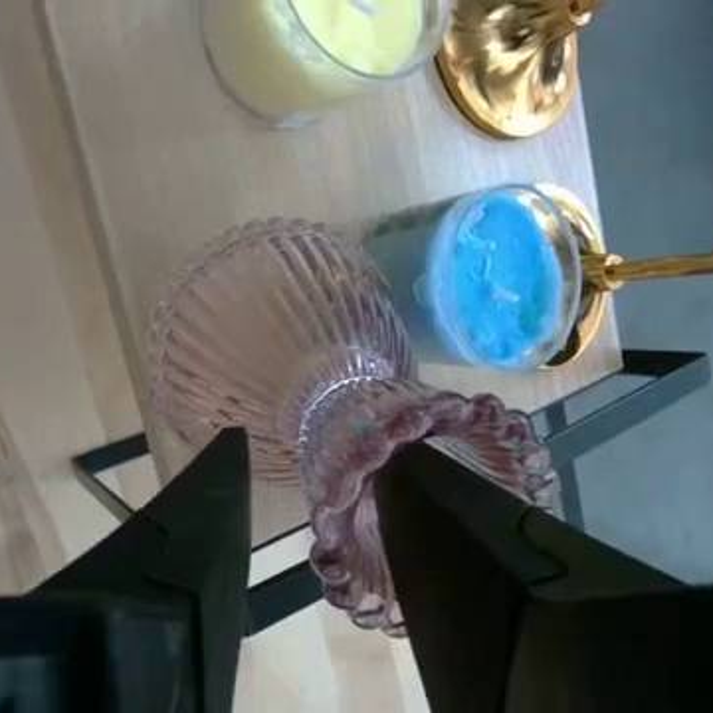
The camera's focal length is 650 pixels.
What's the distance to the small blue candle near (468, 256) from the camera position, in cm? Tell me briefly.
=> 17.6 cm, roughly.
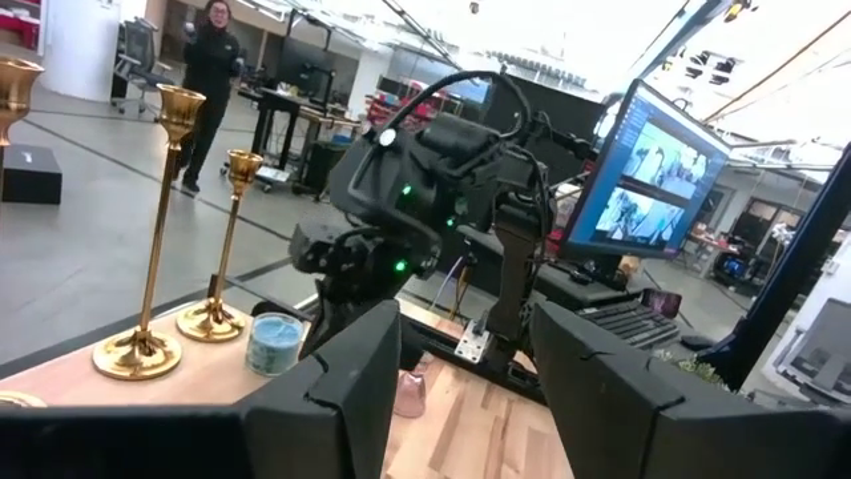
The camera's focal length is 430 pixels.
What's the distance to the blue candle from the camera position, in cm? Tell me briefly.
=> 44.4 cm, roughly.
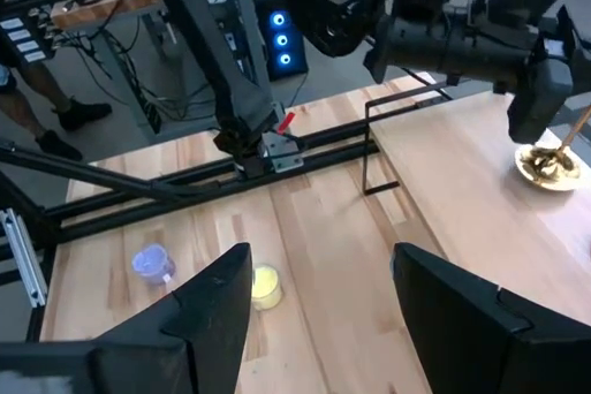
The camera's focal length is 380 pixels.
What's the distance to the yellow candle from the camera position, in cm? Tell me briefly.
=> 49.4 cm, roughly.
